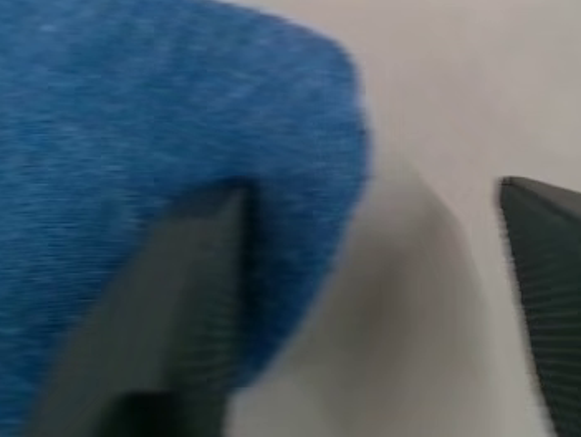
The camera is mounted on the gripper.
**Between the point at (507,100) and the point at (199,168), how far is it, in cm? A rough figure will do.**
7

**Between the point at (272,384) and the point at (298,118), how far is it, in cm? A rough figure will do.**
4

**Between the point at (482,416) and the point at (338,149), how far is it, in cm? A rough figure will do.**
5

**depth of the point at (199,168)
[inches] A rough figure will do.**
4

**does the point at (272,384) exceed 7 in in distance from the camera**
no

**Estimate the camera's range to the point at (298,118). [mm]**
102

